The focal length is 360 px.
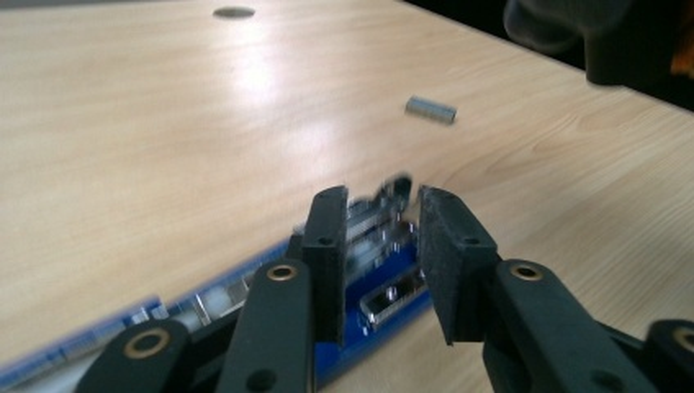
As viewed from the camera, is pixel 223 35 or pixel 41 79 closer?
pixel 41 79

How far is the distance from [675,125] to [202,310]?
0.36 metres

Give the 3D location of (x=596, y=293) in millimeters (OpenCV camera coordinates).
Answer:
(109, 43, 154)

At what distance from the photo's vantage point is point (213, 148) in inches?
8.69

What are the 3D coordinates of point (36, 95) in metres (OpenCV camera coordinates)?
(-0.224, -0.073, 0.254)

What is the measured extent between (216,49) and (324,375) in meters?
0.32

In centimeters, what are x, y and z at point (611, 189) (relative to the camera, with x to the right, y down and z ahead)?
(15.9, -0.5, 21.2)

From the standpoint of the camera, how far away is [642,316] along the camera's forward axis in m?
0.15

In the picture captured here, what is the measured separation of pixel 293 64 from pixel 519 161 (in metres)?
0.21

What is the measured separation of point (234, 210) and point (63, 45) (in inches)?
11.46

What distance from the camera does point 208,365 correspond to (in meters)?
0.06

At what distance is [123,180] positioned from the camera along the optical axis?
7.56 inches

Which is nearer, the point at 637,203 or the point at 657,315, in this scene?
the point at 657,315

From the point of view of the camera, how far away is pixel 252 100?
270 millimetres

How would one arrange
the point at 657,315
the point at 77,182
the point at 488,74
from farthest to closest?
the point at 488,74 → the point at 77,182 → the point at 657,315

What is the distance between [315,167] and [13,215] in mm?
149

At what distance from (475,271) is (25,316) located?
0.16 m

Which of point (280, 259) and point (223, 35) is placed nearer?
point (280, 259)

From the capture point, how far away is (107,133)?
22.5 cm

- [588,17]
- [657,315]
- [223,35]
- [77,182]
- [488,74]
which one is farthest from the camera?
[223,35]

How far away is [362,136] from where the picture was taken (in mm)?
240

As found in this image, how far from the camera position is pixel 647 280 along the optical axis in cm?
16.1

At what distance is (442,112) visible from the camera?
0.847 feet
